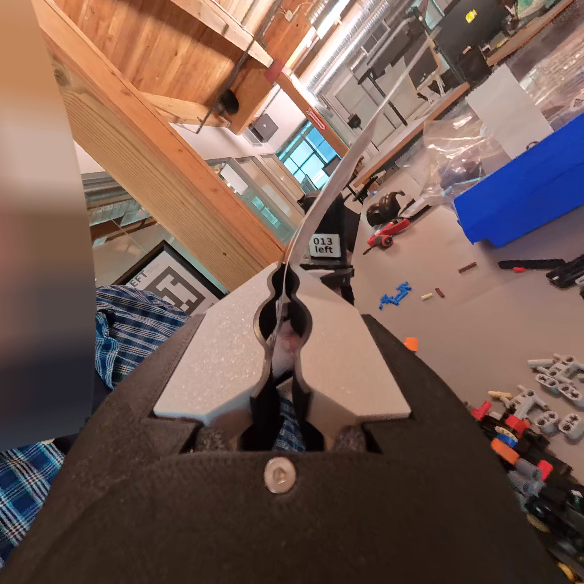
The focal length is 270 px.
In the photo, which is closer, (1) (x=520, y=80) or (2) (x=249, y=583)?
(2) (x=249, y=583)

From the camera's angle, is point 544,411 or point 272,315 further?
point 544,411

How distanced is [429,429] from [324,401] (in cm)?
2.4

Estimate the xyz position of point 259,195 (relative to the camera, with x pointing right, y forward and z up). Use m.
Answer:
(-0.581, 4.570, 1.649)

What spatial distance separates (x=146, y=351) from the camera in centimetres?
36.7

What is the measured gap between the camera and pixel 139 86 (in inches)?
124.71

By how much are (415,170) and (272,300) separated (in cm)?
57.6

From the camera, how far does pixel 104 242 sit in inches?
136.21

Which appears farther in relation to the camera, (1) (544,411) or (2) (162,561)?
(1) (544,411)

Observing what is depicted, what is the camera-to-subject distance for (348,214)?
1.417 m

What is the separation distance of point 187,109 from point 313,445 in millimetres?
4856

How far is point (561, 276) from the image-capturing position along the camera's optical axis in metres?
0.279

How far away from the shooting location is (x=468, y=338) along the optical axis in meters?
0.313

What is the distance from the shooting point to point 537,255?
33.2cm

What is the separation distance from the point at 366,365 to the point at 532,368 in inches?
9.83

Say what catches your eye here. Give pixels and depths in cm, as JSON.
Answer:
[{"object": "thin curved strip", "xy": [330, 189], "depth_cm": 12.3}]

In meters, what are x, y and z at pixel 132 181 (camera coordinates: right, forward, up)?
(-0.456, 0.745, 0.311)

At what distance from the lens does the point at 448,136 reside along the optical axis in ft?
1.577
